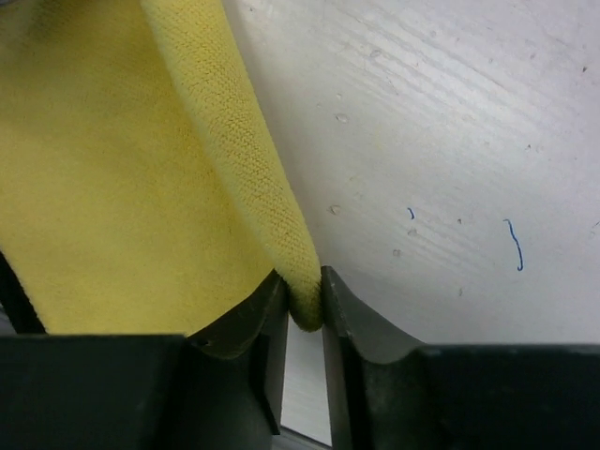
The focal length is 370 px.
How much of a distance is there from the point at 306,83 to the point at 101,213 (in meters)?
0.098

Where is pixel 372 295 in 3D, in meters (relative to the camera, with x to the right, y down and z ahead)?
(0.029, 0.028, 0.162)

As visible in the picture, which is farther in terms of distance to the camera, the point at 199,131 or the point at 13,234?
the point at 13,234

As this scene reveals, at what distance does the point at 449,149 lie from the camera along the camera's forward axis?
140 mm

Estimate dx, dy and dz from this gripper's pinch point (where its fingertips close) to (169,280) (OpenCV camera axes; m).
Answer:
(-0.058, 0.004, 0.010)

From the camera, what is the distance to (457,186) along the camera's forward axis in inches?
5.67

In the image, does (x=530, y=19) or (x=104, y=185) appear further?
(x=104, y=185)

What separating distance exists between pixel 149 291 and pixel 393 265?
0.349ft

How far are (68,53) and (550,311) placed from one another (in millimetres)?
218

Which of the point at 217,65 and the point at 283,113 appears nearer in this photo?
the point at 217,65

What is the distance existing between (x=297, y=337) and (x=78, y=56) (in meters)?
0.144

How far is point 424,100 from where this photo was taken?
0.135 m

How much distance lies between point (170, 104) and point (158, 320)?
9.3cm

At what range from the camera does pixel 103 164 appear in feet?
0.476

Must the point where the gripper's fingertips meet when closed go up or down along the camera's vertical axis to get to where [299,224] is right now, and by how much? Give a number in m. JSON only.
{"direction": "up", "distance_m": 0.020}

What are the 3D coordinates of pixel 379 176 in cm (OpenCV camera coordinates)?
(2.8, -2.1, 14.6)

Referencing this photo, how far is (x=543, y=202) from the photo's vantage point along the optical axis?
143 millimetres

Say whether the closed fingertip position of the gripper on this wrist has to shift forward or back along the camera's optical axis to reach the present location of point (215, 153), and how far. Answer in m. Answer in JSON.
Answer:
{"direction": "back", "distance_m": 0.024}

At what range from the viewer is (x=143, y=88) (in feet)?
0.448

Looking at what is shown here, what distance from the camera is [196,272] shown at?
0.157m

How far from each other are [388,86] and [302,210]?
0.058 m

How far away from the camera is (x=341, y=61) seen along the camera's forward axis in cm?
13.3

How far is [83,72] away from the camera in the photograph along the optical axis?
0.443 feet

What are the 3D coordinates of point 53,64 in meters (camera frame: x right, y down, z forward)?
(-0.093, -0.061, 0.134)

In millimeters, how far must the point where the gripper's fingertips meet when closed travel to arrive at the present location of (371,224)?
35
